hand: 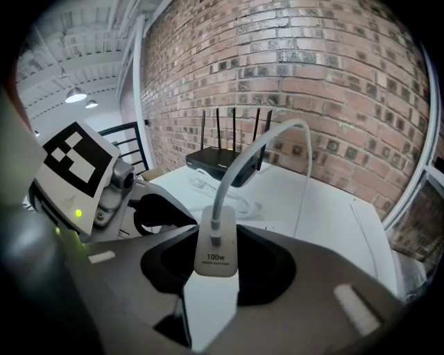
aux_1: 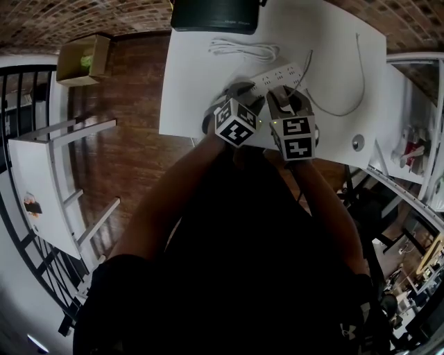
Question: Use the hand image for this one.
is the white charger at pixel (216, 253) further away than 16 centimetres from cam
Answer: no

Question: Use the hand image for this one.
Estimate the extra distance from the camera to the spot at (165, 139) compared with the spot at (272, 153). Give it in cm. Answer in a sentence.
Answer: It's 61.0 centimetres deeper.

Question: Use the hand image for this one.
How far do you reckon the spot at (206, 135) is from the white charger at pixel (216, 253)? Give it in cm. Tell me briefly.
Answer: 64.5 centimetres

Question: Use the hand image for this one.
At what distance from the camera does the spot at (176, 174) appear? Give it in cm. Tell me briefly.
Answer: Roughly 36.3 centimetres.

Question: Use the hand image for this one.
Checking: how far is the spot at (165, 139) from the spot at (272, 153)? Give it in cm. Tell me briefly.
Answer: Straight line: 107.4 centimetres.

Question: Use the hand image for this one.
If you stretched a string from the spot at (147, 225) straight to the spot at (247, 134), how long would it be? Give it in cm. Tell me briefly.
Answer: Approximately 48.6 centimetres.

